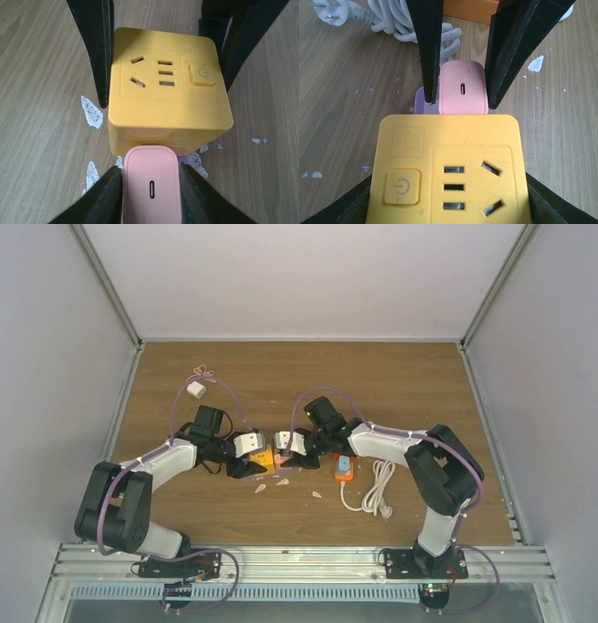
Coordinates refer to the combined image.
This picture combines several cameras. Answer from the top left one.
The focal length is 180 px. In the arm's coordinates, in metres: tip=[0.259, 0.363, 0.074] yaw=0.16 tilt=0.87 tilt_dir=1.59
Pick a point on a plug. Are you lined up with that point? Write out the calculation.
Plug: pixel (150, 189)
Where the gripper would land if lowered vertically: (151, 175)
Error right in the picture ≈ -0.001 m
Error up in the picture ≈ -0.007 m
Picture right, in the arm's axes = (cos(yaw), sin(yaw)) = (cos(0.16), sin(0.16)) = (0.987, 0.159)
Picture up, in the arm's axes = (-sin(yaw), cos(yaw)) = (-0.159, 0.987)
Move = error right × picture right + error up × picture up = -0.001 × (0.987, 0.159) + (-0.007) × (-0.159, 0.987) = (0.000, -0.007) m
New position = tip + move = (0.259, 0.363) + (0.000, -0.007) = (0.259, 0.356) m
Distance to move = √(0.000² + (-0.007)²) = 0.007 m
Lined up (within 0.02 m)? 0.007 < 0.02, so yes
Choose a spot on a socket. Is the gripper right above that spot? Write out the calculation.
Socket: pixel (168, 89)
Where the gripper would land if lowered vertically: (151, 175)
Error right in the picture ≈ 0.005 m
Error up in the picture ≈ 0.038 m
Picture right, in the arm's axes = (cos(yaw), sin(yaw)) = (cos(0.16), sin(0.16)) = (0.987, 0.159)
Picture up, in the arm's axes = (-sin(yaw), cos(yaw)) = (-0.159, 0.987)
Move = error right × picture right + error up × picture up = 0.005 × (0.987, 0.159) + 0.038 × (-0.159, 0.987) = (-0.001, 0.038) m
New position = tip + move = (0.259, 0.363) + (-0.001, 0.038) = (0.258, 0.401) m
Distance to move = √((-0.001)² + 0.038²) = 0.038 m
Lined up (within 0.02 m)? 0.038 ≥ 0.02, so no
